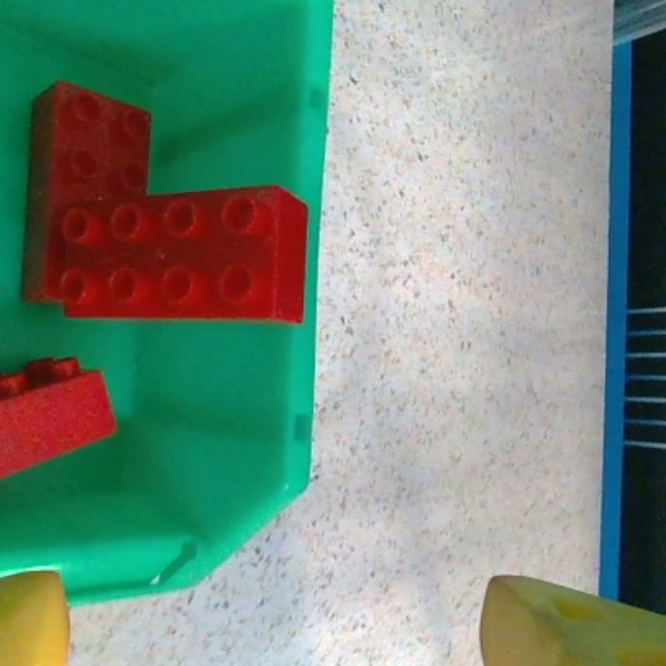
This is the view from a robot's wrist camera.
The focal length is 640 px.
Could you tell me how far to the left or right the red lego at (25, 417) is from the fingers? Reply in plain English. 65 millimetres to the left to line up with the red lego at (25, 417).
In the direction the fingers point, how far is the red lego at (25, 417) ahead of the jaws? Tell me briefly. Roughly 74 millimetres.
